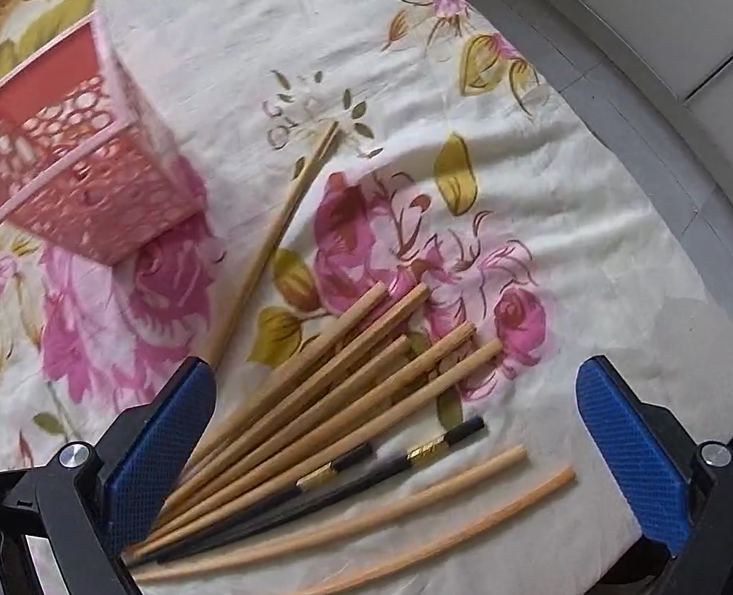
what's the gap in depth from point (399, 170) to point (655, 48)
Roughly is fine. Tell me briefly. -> Roughly 24 cm farther from the camera.
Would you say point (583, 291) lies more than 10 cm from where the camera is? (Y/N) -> Y
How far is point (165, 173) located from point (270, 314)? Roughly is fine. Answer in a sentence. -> I get 9 cm.
